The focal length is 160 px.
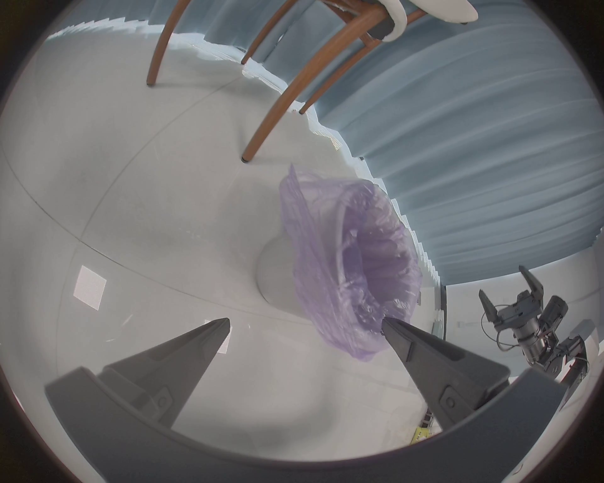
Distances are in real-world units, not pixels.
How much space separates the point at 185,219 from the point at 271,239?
0.192 m

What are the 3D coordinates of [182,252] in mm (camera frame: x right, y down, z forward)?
(-216, 19, 257)

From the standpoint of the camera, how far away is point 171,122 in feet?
0.866

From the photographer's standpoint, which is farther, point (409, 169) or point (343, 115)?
point (409, 169)

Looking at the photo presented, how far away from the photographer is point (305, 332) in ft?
1.261

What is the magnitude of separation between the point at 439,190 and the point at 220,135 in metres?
1.111

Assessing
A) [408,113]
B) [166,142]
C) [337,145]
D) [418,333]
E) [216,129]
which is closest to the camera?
[418,333]

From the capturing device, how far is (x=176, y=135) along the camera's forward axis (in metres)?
0.271

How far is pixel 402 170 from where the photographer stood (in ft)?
2.544

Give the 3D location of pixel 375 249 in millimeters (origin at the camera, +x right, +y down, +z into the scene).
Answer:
(137, 14, 290)

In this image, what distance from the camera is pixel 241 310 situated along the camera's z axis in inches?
11.89

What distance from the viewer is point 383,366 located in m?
0.596

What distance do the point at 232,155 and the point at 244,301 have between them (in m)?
0.341

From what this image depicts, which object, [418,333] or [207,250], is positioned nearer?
[418,333]

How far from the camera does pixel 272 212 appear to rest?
1.308 ft

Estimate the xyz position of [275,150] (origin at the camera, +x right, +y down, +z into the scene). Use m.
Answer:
(-0.080, -0.278, 0.450)

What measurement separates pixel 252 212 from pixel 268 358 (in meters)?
0.332

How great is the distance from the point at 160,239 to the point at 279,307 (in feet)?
0.897

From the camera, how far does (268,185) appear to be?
1.343 feet

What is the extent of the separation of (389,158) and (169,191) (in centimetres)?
87.2

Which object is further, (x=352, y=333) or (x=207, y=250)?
(x=207, y=250)

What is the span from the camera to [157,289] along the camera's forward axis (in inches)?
8.45

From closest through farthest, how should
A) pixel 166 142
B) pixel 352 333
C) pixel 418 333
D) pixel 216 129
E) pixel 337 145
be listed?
pixel 418 333 < pixel 352 333 < pixel 166 142 < pixel 216 129 < pixel 337 145
